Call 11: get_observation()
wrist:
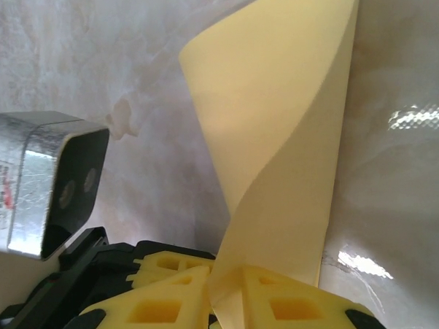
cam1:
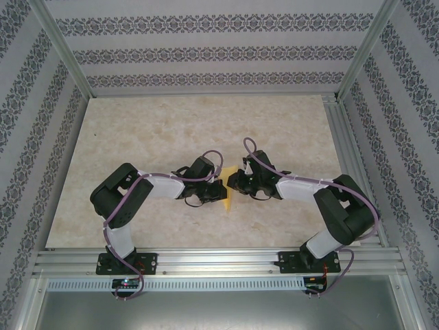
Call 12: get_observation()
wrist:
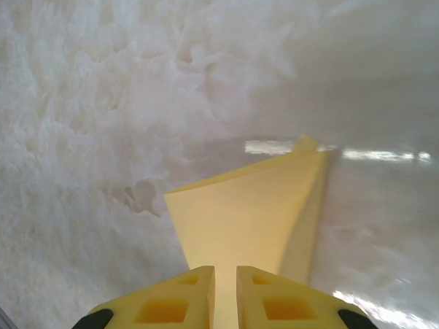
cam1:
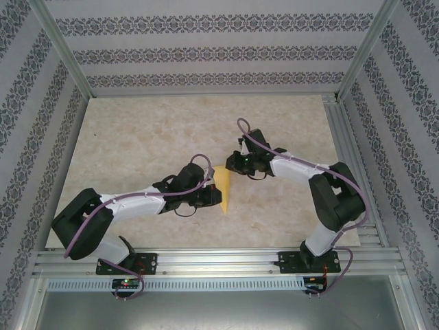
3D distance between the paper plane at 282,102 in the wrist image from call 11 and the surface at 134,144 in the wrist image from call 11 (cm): 11.8
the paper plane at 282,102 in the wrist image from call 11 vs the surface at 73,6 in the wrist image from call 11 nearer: paper plane at 282,102 in the wrist image from call 11
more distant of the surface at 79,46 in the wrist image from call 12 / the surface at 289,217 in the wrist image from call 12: surface at 79,46 in the wrist image from call 12
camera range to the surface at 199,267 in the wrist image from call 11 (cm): 8.6
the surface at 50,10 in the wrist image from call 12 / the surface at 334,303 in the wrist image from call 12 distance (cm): 34.5
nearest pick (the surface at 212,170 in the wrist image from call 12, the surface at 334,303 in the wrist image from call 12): surface at 334,303 in the wrist image from call 12
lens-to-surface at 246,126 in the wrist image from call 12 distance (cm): 15.7
